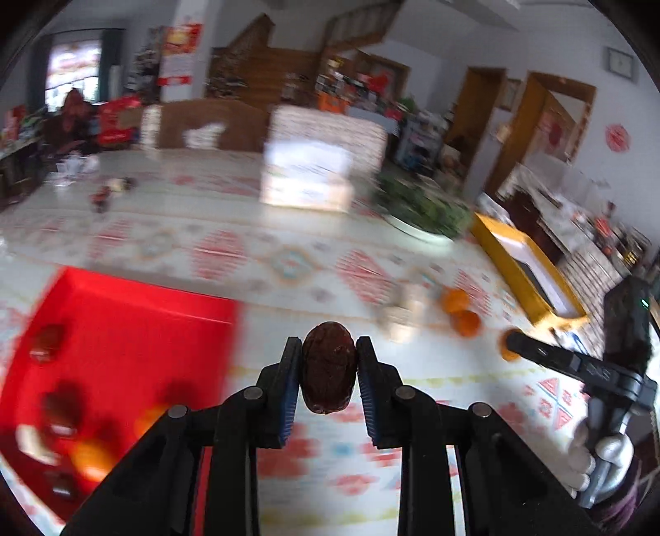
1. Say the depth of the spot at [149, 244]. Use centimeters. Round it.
27 cm
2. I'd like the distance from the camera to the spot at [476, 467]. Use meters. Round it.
0.05 m
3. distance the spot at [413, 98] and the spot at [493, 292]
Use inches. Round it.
192 in
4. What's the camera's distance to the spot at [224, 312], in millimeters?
211 mm
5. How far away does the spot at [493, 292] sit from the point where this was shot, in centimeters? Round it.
37 cm
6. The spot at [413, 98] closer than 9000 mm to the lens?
yes
